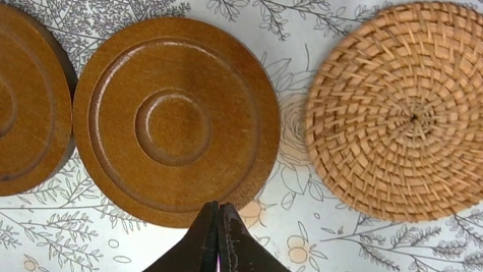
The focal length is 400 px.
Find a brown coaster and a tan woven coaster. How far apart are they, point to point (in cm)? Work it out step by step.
Brown coaster: at (175, 109), depth ≈ 20.5 cm
Tan woven coaster: at (422, 110), depth ≈ 18.9 cm
Gap in the image plane ≈ 12.0 cm
Depth gap = 20.5 - 18.9 = 1.6 cm
Total distance = √(gap in the image plane² + depth gap²) = √(12.0² + 1.6²) = 12.1 cm
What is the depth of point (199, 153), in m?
0.207
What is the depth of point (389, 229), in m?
0.213
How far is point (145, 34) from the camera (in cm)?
19.2
